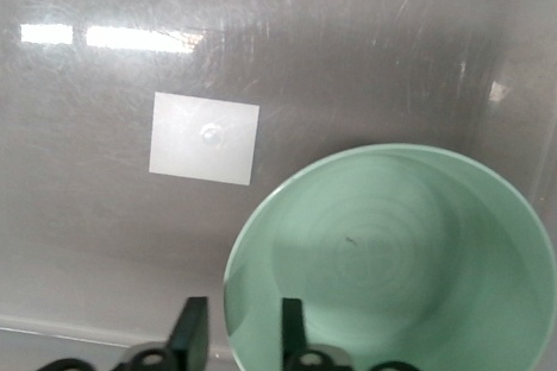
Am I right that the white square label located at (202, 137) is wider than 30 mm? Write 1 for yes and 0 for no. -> 1
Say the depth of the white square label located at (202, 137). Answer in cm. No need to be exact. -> 20
